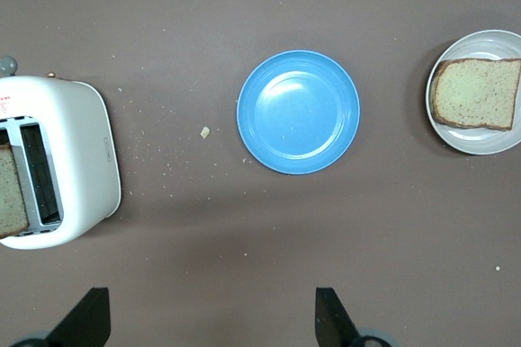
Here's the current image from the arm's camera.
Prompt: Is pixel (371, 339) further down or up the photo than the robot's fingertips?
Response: down

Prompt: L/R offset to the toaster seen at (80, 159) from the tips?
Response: left: 0.193 metres

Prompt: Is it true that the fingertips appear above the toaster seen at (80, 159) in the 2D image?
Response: no

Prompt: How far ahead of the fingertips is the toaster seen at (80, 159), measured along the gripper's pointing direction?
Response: approx. 0.292 metres

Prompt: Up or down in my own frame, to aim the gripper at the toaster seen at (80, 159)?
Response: up

